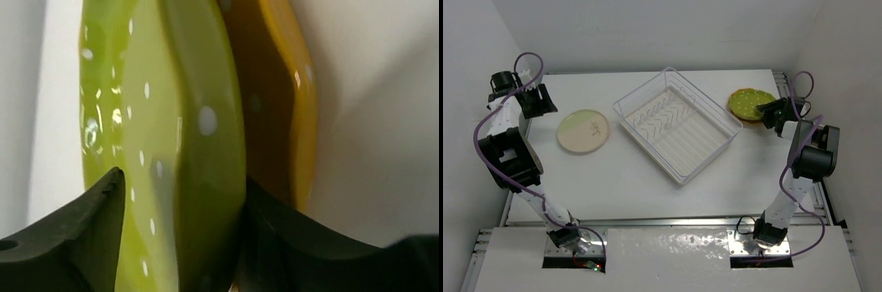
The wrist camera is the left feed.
Can you tell me the distance from the gripper's fingers to the orange plate seen at (278,69)?
1) 4.7 in
2) 2.3 in
Answer:
2)
